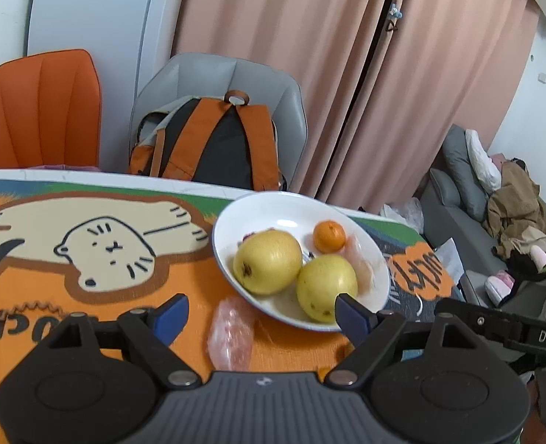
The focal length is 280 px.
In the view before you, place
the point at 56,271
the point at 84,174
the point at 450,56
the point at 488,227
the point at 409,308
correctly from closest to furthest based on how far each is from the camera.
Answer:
the point at 56,271 < the point at 409,308 < the point at 84,174 < the point at 450,56 < the point at 488,227

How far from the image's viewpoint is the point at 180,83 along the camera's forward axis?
2.137ft

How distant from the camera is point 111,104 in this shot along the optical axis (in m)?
0.775

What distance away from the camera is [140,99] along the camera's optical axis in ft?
2.005

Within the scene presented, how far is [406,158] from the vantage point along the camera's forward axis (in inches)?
67.15

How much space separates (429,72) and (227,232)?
172.1 cm

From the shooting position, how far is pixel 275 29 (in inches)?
43.56

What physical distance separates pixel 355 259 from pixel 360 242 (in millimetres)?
63

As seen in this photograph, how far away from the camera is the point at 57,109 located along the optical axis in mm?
622

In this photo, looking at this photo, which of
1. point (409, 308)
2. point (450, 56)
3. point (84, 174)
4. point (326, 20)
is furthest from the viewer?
point (450, 56)

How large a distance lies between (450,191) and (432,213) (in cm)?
21.7

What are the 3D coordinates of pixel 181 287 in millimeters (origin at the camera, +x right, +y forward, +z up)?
(-91, 258, -66)

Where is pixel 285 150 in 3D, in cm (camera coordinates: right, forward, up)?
(3.3, 69.7, 18.5)

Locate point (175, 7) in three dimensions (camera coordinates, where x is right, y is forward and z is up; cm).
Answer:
(-40.8, 85.8, 93.7)

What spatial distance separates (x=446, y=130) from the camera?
1.643m

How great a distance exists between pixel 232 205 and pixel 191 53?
61.2 centimetres

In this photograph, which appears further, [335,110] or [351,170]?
[351,170]

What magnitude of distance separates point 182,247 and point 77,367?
255mm

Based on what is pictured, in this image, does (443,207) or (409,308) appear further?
(443,207)

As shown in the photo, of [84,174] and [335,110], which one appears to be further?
[335,110]

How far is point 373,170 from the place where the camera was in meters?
1.729

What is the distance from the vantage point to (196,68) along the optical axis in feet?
2.169

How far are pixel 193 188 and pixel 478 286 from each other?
121.0 cm
